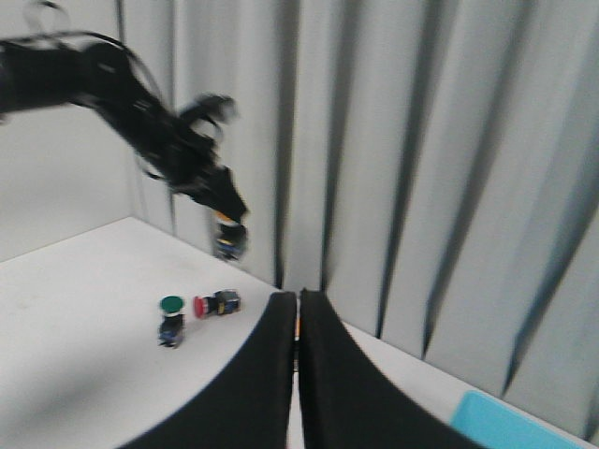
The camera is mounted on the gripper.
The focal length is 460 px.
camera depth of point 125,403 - 0.64 meters
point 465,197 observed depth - 0.65 meters
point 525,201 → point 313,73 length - 0.34 meters
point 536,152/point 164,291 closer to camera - Point 536,152
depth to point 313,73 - 0.69 meters
